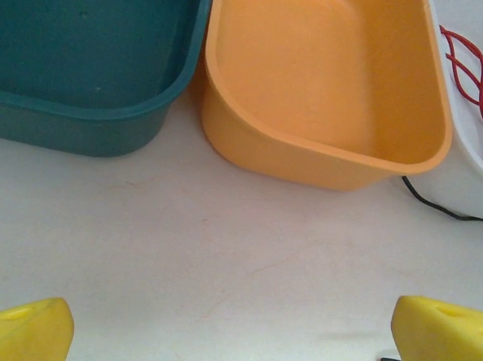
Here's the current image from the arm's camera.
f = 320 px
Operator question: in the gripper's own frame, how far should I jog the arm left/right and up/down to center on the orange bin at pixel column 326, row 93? right 8.1 cm, up 3.2 cm
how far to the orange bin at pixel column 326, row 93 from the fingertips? 22.8 cm
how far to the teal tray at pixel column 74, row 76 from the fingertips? 19.2 cm
